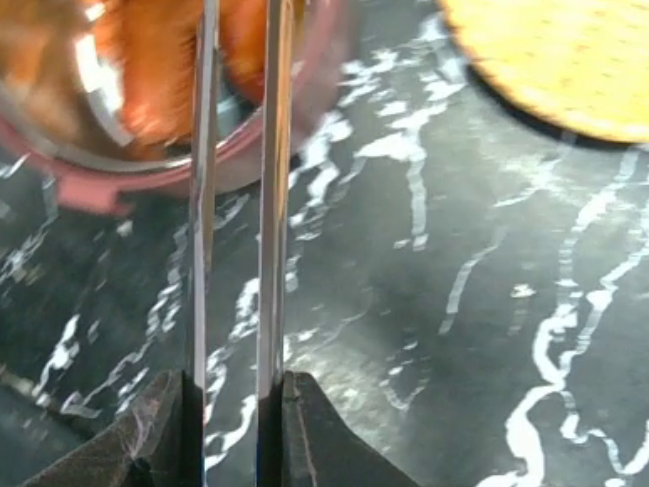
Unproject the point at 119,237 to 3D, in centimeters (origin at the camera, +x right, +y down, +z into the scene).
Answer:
(-10.1, -0.3, 35.2)

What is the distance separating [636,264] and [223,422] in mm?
198

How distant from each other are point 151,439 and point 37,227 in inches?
11.19

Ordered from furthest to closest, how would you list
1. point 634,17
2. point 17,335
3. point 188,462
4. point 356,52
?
point 17,335 → point 356,52 → point 634,17 → point 188,462

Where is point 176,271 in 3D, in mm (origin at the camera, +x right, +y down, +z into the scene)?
(-72, 14, 348)

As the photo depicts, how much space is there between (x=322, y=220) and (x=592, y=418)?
0.485 feet

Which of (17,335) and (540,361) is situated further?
(17,335)

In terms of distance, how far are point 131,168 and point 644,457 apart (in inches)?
9.72

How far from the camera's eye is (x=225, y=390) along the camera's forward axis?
0.34 m

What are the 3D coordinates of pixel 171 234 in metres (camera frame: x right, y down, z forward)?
(-0.074, -0.004, 0.348)

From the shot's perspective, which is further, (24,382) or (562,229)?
(24,382)

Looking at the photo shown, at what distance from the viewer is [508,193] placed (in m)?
0.33

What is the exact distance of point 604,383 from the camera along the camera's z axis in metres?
0.32

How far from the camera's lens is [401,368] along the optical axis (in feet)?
1.09

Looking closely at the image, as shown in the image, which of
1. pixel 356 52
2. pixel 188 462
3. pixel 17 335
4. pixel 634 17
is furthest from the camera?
pixel 17 335

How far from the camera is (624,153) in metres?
0.32

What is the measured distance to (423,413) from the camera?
1.087ft

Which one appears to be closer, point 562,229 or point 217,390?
point 562,229

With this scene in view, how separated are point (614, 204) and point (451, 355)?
9.4cm

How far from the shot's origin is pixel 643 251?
0.32 meters

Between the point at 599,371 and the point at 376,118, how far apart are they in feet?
0.49

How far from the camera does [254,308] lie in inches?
13.43

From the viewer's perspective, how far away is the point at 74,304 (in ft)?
1.17
